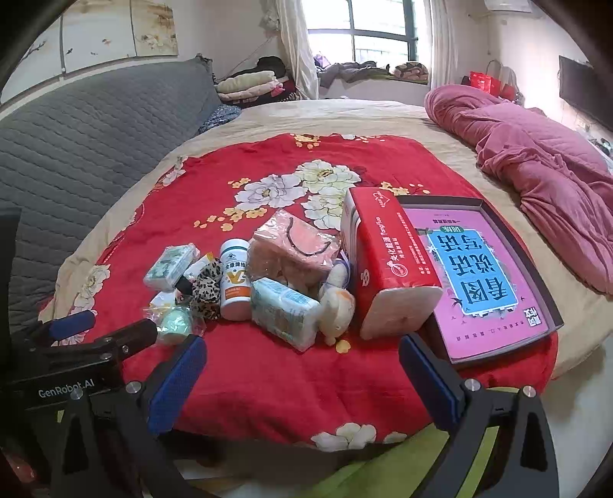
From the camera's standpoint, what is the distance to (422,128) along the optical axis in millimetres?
852

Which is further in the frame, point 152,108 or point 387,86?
point 387,86

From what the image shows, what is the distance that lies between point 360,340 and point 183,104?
1.528 m

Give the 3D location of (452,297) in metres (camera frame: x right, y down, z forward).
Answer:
(0.195, 0.040, 0.265)

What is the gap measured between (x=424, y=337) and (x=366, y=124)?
0.965m

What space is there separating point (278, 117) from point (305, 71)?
1.432m

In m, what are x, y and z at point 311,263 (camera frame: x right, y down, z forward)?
(0.008, -0.005, 0.256)

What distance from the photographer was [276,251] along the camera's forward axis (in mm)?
258

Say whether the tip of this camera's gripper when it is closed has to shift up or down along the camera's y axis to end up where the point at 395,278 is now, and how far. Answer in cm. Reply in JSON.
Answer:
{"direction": "up", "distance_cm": 2.7}

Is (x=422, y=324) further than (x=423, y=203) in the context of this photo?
No

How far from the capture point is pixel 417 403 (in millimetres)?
190

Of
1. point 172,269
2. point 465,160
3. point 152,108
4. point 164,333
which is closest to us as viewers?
point 164,333

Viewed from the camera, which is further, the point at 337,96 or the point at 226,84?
the point at 337,96

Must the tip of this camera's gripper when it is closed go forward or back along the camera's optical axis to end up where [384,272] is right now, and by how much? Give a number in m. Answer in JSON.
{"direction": "forward", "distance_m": 0.074}

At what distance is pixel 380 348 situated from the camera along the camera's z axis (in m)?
0.230

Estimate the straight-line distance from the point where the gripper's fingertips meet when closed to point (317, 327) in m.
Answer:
0.101

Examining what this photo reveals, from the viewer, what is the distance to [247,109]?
1481 mm

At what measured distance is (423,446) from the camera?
0.562 ft

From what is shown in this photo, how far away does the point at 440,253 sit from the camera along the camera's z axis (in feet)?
1.049

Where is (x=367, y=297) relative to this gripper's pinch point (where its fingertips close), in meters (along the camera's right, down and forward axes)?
(0.058, -0.008, 0.087)

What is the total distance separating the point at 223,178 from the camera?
57.5cm

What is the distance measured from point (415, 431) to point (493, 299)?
0.679ft

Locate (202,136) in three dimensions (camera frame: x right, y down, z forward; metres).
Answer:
(-0.528, -0.686, 1.005)

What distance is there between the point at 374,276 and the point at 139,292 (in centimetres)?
35.3

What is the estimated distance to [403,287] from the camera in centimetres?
19.1

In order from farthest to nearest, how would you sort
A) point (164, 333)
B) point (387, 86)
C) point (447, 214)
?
point (387, 86), point (447, 214), point (164, 333)

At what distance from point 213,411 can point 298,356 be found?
0.374ft
